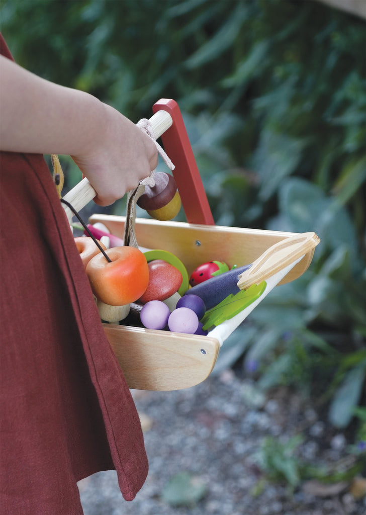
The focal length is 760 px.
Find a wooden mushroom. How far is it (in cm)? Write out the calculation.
Pixel: (163, 283)
Endpoints: (163, 259), (170, 310)
Apparent size = √((170 − 163)² + (310 − 259)²) = 51 px
Actual size ≈ 4.0 cm
Distance = focal length × actual size ÷ apparent size = 760 × 4.0 ÷ 51 = 59.6 cm
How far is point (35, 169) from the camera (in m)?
0.489
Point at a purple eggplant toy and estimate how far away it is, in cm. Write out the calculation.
Pixel: (218, 286)
Endpoints: (184, 294), (251, 265)
Apparent size = √((251 − 184)² + (294 − 265)²) = 73 px
Actual size ≈ 5.7 cm
Distance = focal length × actual size ÷ apparent size = 760 × 5.7 ÷ 73 = 59.3 cm
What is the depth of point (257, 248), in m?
0.651
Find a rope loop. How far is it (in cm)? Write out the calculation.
Pixel: (160, 150)
Endpoints: (146, 118), (153, 186)
Apparent size = √((153 − 146)² + (186 − 118)²) = 68 px
Actual size ≈ 5.2 cm
Distance = focal length × actual size ÷ apparent size = 760 × 5.2 ÷ 68 = 58.1 cm
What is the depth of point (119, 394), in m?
0.524
